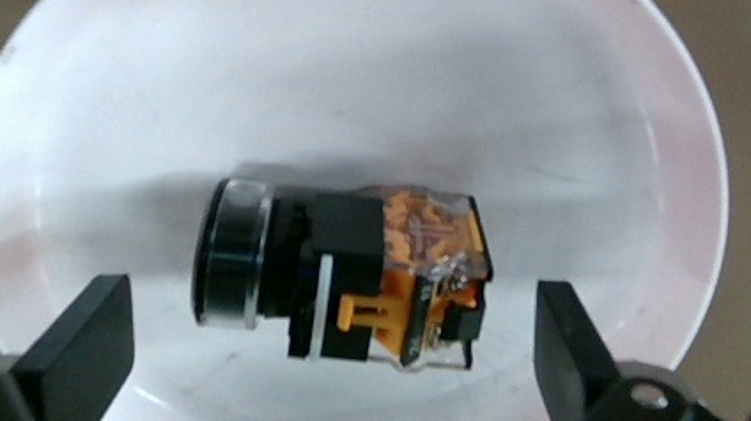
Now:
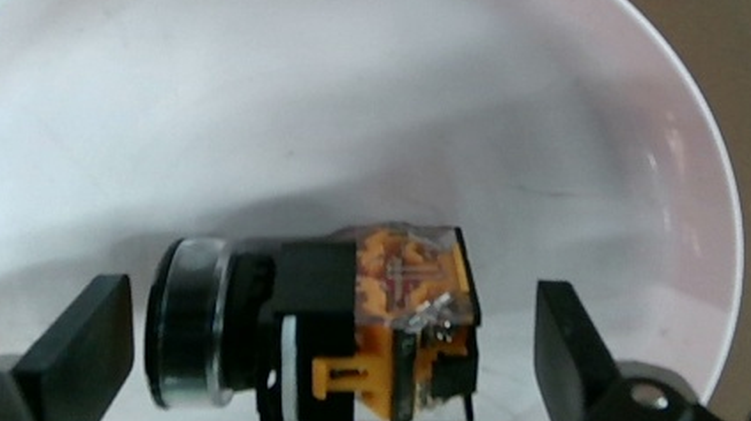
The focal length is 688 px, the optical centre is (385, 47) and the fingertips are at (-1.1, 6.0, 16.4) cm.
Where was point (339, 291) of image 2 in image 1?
[370, 239]
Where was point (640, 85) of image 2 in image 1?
[652, 80]
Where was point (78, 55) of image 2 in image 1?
[161, 0]
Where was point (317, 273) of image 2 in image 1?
[349, 221]
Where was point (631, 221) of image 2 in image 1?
[628, 205]
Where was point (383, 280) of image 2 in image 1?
[406, 234]
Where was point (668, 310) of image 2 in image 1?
[651, 288]
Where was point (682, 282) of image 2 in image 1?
[667, 263]
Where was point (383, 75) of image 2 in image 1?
[427, 50]
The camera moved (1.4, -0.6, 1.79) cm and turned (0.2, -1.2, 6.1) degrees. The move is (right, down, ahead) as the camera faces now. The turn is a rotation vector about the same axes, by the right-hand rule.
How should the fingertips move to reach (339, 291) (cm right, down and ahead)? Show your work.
Match in image 1: (370, 239)
Lens distortion: small
With the camera's turn undone = (370, 239) rotated by (-0.2, 1.2, -6.1) degrees = (405, 241)
Shift in x = 405 - 339 = 66 px
Pixels from centre = 405 - 385 = 20 px
Depth = (focal length · move right - pixels from centre · move ahead) / shift = (688 · 1.4 - 20 · 1.79) / 66 = (963.2 - 35.8) / 66 = 927.4 / 66 = 14.1 cm
Right of the camera = (x - centre x) · depth / focal length = (339 - 385) · 14.1 / 688 = -0.9 cm
Down from the camera = (y - centre y) · depth / focal length = (291 - 47) · 14.1 / 688 = 5.0 cm
From the fingertips = (right, down, depth) - fingertips = (-0.9, 5.0, 14.1) - (-1.1, 6.0, 16.4) = (0.2, -1.0, -2.3) cm
Would the fingertips close on that exact spot? maybe
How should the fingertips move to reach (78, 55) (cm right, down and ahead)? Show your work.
Match in image 1: (161, 0)
Lens distortion: small
With the camera's turn undone = (161, 0) rotated by (-0.2, 1.2, -6.1) degrees = (173, 26)
Shift in x = 173 - 78 = 95 px
Pixels from centre = 173 - 385 = -212 px
Depth = (focal length · move right - pixels from centre · move ahead) / shift = (688 · 1.4 - (-212) · 1.79) / 95 = (963.2 - (-379.48)) / 95 = 1342.68 / 95 = 14.1 cm
Right of the camera = (x - centre x) · depth / focal length = (78 - 385) · 14.1 / 688 = -6.3 cm
Down from the camera = (y - centre y) · depth / focal length = (55 - 47) · 14.1 / 688 = 0.2 cm
From the fingertips = (right, down, depth) - fingertips = (-6.3, 0.2, 14.1) - (-1.1, 6.0, 16.4) = (-5.2, -5.8, -2.3) cm
Would the fingertips close on that exact spot? no
